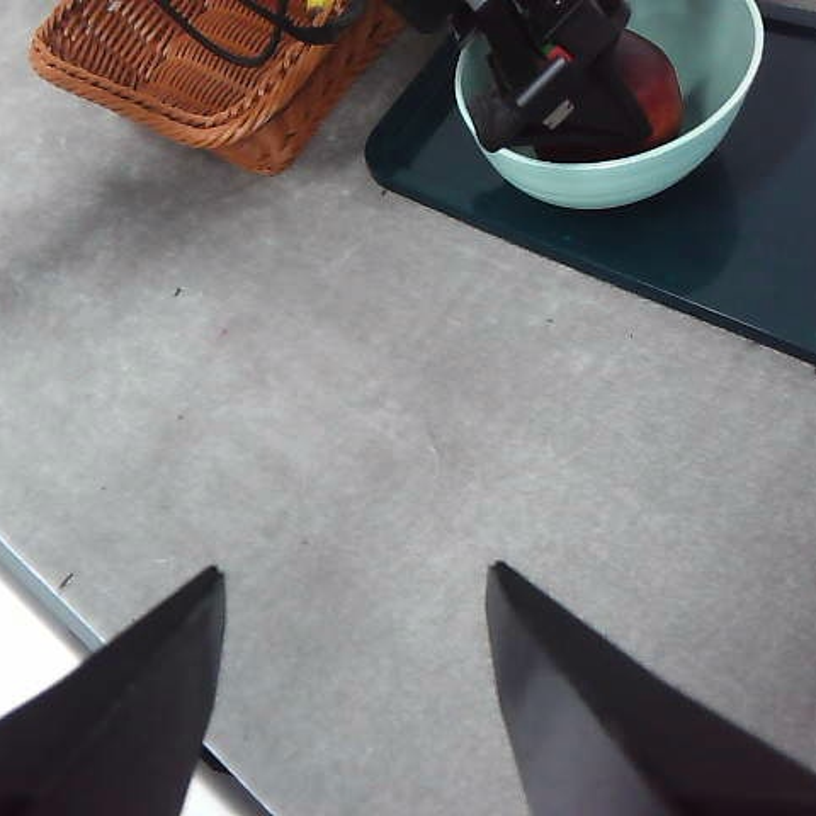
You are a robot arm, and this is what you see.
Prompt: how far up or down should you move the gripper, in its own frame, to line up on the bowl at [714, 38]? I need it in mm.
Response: up: 99

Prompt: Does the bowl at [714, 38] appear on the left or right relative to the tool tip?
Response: right

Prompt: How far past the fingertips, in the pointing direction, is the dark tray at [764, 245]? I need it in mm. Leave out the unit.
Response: 214

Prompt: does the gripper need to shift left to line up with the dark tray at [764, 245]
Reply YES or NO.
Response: NO

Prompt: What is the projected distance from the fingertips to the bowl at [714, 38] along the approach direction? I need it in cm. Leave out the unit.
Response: 24.9

